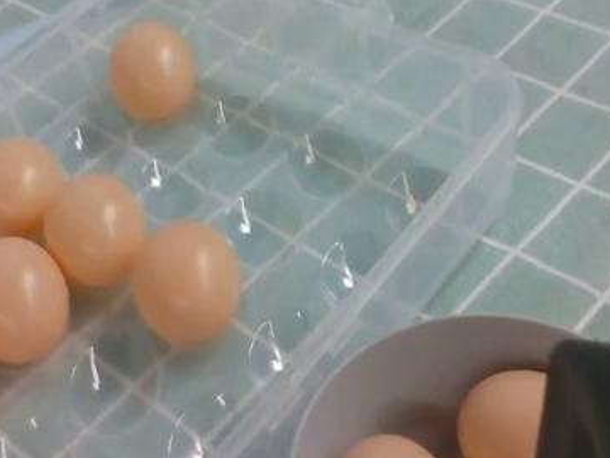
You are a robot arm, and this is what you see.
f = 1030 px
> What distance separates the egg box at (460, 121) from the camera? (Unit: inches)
17.7 inches
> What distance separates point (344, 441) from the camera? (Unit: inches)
13.3 inches
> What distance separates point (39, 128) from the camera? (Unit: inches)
20.5 inches
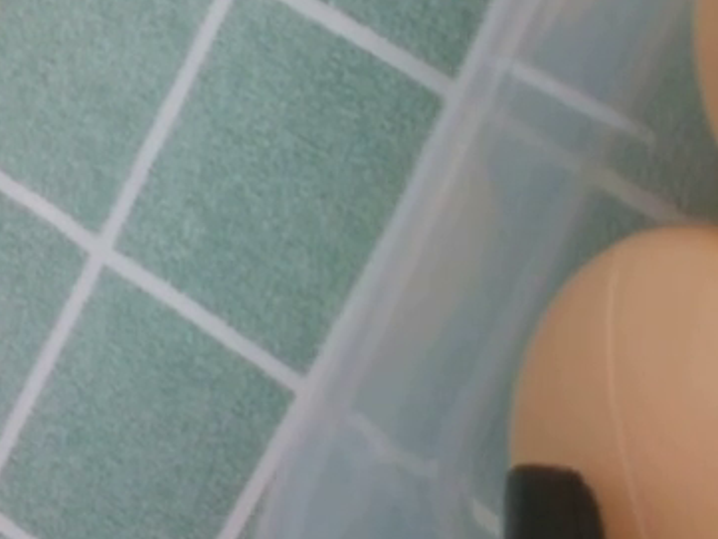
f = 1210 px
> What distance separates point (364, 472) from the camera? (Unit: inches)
6.5 inches
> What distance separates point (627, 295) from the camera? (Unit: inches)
4.6 inches
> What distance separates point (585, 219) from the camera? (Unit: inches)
6.0 inches
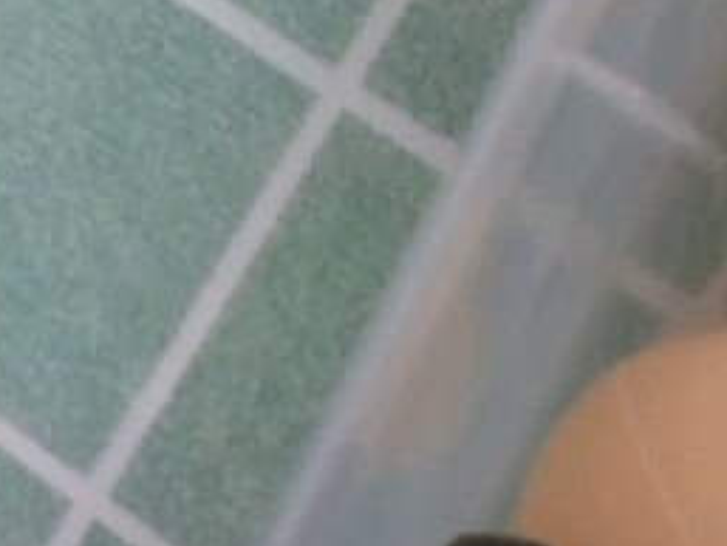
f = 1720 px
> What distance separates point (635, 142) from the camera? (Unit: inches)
5.8 inches
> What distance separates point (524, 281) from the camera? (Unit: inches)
5.9 inches
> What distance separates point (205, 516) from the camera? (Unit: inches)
6.3 inches
